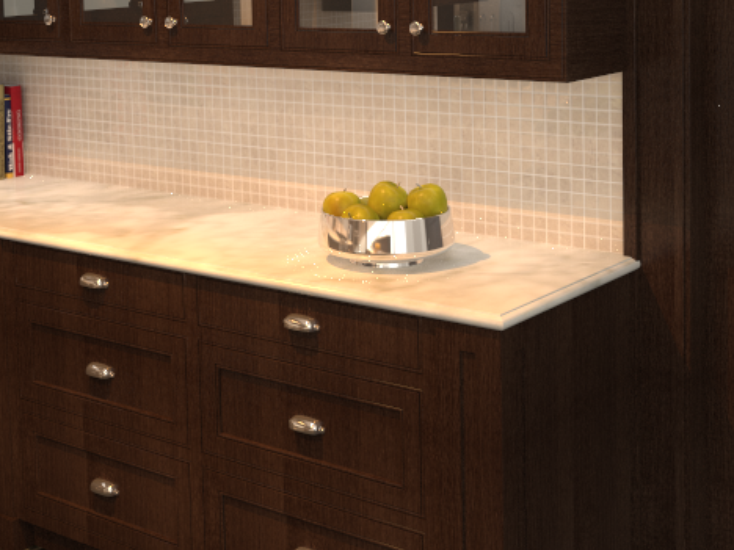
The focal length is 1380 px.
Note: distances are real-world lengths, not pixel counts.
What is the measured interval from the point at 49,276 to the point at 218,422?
2.10ft

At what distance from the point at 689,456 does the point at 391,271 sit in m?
0.81

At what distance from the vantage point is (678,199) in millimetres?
3204

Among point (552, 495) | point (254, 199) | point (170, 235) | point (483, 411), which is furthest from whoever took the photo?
point (254, 199)

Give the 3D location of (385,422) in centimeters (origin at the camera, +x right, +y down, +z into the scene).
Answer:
(3, 31, 307)

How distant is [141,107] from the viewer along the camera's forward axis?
4138mm

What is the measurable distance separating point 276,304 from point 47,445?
964mm

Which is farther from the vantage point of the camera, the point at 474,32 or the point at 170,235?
the point at 170,235

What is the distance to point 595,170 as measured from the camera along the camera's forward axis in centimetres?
331

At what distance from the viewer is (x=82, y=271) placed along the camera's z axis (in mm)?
3535

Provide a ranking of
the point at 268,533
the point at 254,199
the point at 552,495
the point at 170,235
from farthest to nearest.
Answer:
1. the point at 254,199
2. the point at 170,235
3. the point at 268,533
4. the point at 552,495

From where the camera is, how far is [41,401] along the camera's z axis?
373cm

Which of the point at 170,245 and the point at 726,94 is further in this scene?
the point at 170,245

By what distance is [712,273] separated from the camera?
3289 mm

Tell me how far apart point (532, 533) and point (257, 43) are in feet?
4.34

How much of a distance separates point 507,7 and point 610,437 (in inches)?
39.9

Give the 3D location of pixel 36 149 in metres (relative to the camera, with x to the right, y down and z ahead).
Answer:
(-1.08, -0.40, 4.46)

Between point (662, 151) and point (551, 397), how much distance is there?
0.62 meters

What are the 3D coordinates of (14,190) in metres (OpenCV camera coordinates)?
(-1.08, -0.25, 4.21)

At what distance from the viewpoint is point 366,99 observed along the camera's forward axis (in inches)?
144

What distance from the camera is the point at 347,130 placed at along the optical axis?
3.70 metres

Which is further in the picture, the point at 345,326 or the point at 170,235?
the point at 170,235

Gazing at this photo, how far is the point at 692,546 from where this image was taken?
339cm
